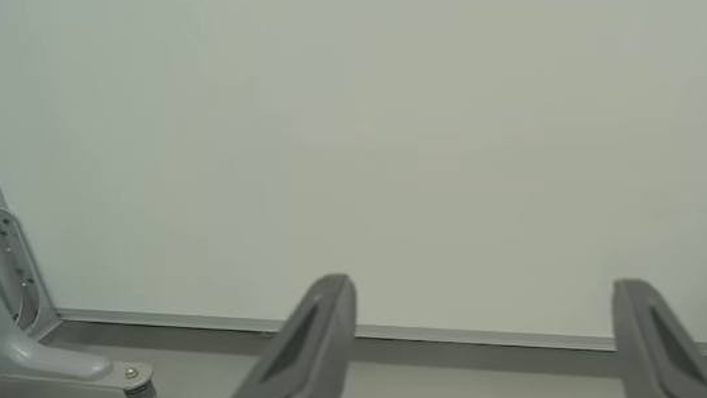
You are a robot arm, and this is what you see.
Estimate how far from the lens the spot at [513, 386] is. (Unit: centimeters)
81.1 cm
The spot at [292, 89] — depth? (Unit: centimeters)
75.8 cm
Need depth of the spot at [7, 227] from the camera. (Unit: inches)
37.8 in
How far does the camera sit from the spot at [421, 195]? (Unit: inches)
29.9 in
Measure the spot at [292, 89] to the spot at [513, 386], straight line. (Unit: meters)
0.462 m
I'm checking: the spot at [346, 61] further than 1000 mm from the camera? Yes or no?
no
